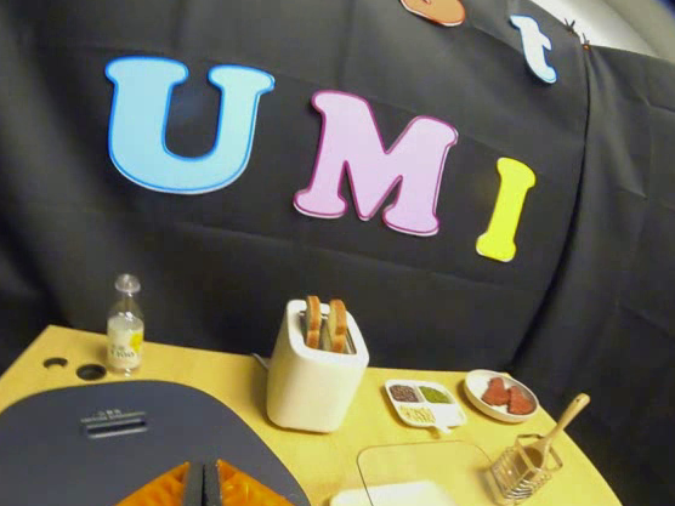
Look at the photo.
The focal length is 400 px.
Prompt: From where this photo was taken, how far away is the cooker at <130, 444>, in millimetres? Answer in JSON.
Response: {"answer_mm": 217}

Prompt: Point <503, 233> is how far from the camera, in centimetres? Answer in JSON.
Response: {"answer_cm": 97.1}

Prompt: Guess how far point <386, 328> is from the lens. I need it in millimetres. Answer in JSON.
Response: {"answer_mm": 919}

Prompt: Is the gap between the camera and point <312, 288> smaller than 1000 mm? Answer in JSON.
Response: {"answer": true}

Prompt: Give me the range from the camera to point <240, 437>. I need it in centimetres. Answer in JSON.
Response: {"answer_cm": 26.9}

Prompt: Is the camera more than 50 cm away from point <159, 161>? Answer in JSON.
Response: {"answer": true}

